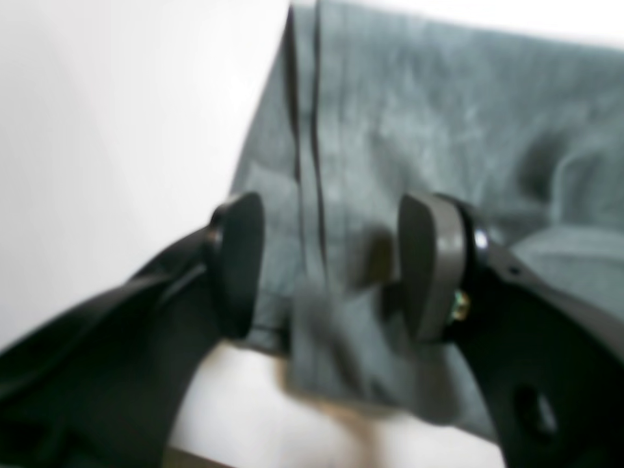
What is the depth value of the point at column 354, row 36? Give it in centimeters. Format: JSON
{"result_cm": 14.1}
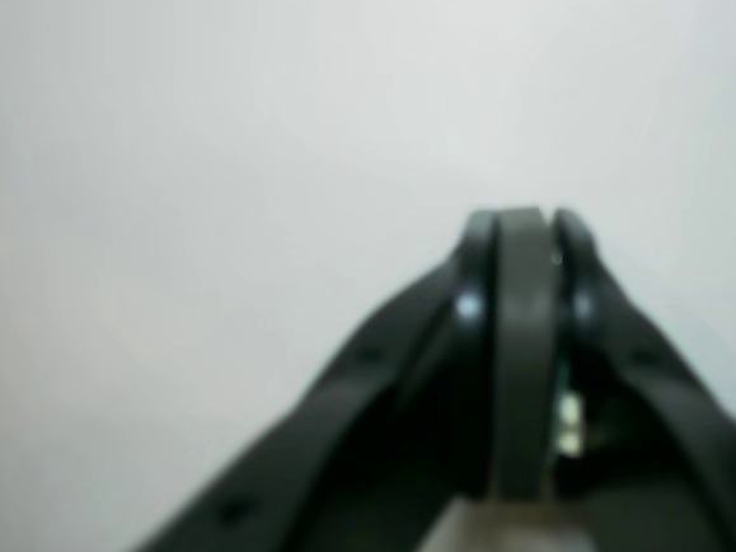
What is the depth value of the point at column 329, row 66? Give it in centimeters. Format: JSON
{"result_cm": 11.1}
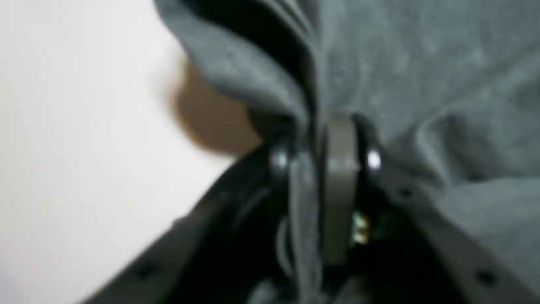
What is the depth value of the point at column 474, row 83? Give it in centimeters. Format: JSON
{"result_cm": 10.9}
